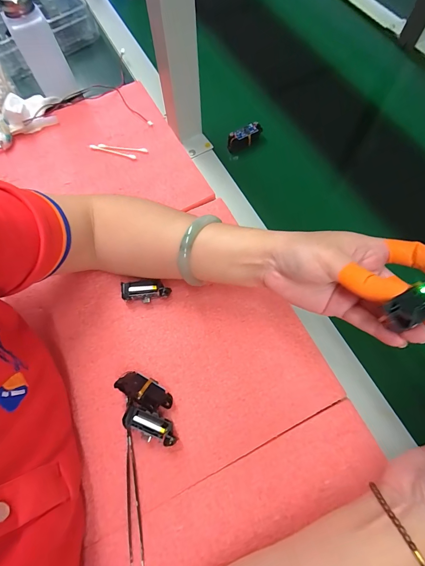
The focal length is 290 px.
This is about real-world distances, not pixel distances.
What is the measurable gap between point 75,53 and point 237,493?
70.0cm

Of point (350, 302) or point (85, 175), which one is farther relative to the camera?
point (85, 175)

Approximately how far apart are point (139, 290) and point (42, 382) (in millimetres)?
123

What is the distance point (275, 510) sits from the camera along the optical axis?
0.835 ft

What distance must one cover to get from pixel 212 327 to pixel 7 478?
0.665 feet

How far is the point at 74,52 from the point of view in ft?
1.66

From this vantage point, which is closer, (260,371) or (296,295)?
(296,295)

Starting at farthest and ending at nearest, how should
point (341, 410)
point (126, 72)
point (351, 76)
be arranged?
point (351, 76) > point (126, 72) > point (341, 410)

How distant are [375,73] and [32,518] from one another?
78.5 centimetres

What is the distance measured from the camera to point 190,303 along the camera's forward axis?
327 mm

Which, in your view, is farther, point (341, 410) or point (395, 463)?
point (341, 410)

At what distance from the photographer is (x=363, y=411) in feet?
0.92

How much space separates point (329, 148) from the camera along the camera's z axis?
69.9cm

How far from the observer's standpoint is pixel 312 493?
10.13 inches

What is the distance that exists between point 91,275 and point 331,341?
0.28 m

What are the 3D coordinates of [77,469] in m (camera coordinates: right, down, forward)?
(-0.118, 0.163, 0.254)

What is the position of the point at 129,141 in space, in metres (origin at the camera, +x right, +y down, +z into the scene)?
(-0.120, -0.204, 0.413)

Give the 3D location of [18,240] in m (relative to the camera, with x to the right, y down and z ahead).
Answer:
(-0.149, -0.032, 0.220)

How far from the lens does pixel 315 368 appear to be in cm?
29.5

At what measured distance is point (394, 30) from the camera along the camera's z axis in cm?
50.1

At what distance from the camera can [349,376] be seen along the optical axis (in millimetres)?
292

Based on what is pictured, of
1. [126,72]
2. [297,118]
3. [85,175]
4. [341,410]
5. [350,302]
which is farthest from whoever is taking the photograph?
[297,118]

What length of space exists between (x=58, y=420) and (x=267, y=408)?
191mm
